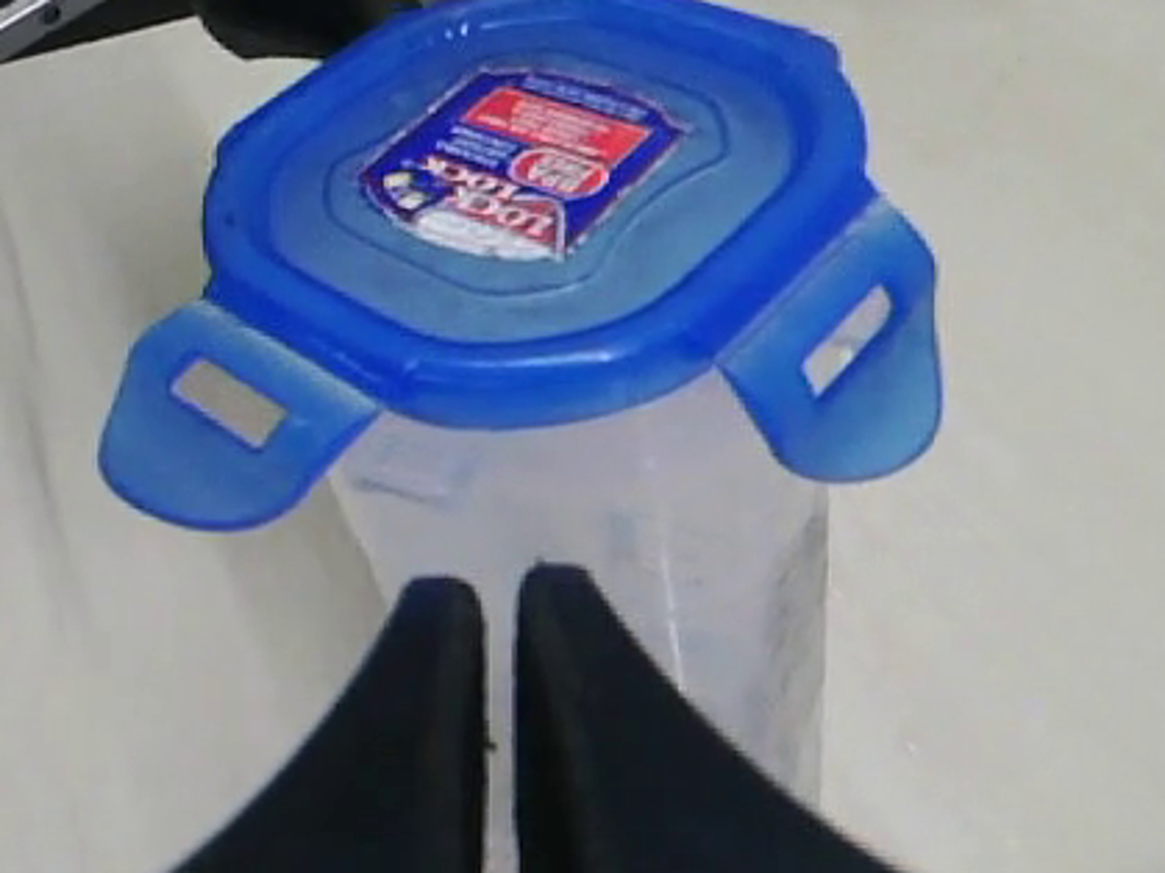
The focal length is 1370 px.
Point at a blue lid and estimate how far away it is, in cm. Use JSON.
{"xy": [546, 201], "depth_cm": 17.9}
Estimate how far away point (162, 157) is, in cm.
55.5
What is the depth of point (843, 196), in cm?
17.0
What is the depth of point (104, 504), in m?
0.415
